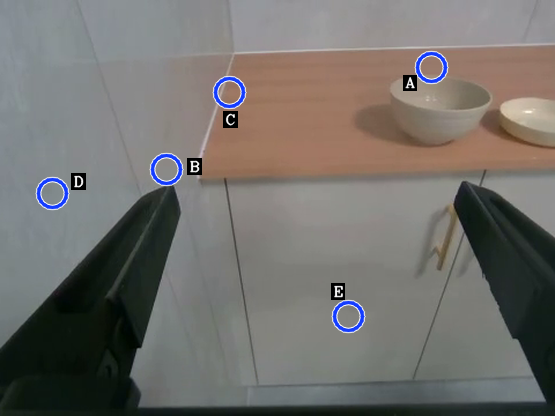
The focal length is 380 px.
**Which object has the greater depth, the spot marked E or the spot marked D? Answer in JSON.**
{"result": "spot marked E"}

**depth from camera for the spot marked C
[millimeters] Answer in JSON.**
{"result_mm": 752}

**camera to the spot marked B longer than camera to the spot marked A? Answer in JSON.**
{"result": false}

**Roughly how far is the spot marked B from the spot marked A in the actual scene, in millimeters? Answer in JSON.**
{"result_mm": 714}

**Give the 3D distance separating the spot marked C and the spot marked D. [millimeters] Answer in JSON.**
{"result_mm": 581}

